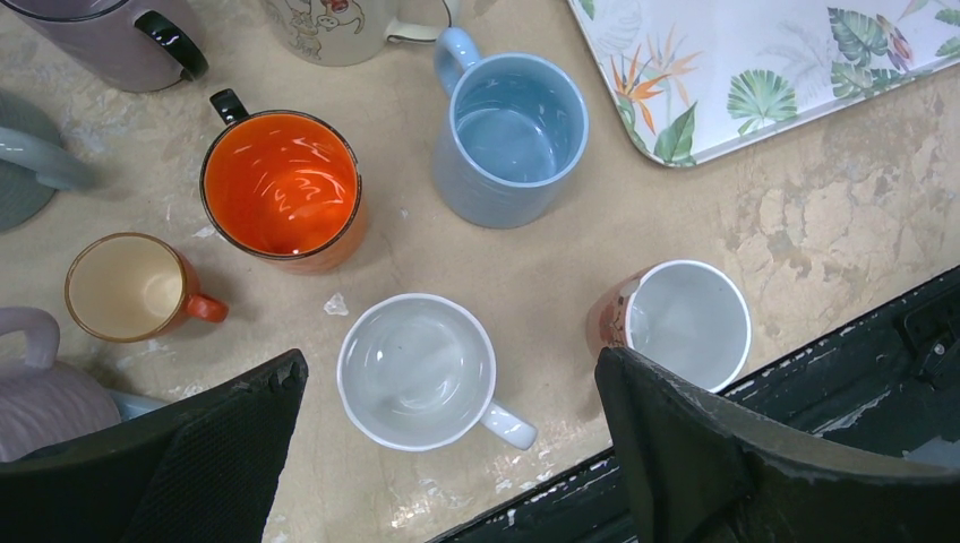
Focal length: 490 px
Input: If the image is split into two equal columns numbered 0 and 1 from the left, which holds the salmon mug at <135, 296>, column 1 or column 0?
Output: column 0
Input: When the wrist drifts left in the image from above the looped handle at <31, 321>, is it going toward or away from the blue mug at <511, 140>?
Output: away from
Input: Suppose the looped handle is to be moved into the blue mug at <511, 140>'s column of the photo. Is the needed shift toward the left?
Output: no
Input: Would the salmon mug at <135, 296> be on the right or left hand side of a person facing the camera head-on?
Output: right
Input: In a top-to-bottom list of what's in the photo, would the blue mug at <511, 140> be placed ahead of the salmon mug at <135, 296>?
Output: yes
